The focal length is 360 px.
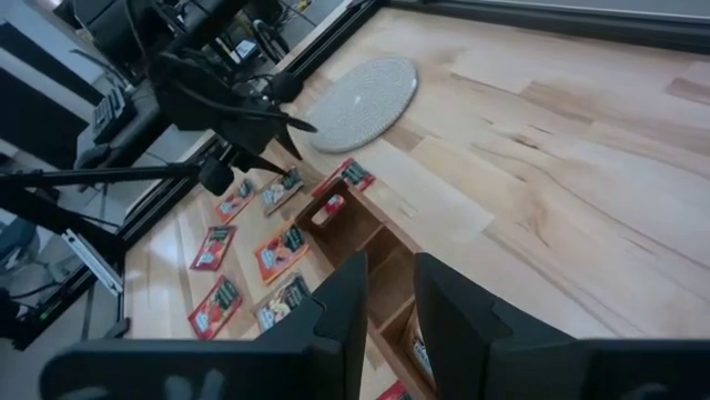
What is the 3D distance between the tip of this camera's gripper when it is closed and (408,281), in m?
0.240

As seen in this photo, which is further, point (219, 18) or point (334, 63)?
point (219, 18)

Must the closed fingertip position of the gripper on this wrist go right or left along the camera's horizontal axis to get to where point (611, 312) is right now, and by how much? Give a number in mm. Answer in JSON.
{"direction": "right", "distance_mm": 167}

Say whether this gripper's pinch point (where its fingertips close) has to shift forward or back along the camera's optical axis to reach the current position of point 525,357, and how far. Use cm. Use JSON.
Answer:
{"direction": "back", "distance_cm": 6.0}

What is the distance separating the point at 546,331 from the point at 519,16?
0.505m

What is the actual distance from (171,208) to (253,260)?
0.331 metres

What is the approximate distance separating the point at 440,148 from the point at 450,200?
0.078m

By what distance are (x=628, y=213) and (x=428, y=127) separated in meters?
0.237

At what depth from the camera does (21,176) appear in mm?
585

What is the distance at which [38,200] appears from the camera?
0.610m

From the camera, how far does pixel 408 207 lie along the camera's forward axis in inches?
15.68

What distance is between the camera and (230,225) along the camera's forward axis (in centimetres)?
56.9

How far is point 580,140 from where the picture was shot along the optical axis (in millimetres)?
334

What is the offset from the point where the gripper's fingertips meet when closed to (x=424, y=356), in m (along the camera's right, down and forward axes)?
(0.039, 0.095, 0.157)

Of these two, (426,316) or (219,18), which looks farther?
(219,18)

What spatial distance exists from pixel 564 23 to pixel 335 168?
0.325 meters

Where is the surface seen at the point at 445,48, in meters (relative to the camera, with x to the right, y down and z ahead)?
(0.130, -0.227, 0.529)

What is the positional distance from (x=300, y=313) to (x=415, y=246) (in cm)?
24.7

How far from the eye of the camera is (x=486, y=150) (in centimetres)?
38.6

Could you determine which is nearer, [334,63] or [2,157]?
[334,63]

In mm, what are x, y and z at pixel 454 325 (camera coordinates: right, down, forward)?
(20, 25, 74)

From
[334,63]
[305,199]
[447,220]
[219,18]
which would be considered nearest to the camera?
[447,220]

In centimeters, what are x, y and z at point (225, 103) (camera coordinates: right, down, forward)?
(-14.7, -11.0, 40.2)

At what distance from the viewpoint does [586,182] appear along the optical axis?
0.310 meters

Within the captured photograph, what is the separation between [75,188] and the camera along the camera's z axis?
64.3 cm

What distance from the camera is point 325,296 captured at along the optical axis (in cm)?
7.6

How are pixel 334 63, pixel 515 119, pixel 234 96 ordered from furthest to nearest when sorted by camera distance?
pixel 334 63 → pixel 234 96 → pixel 515 119
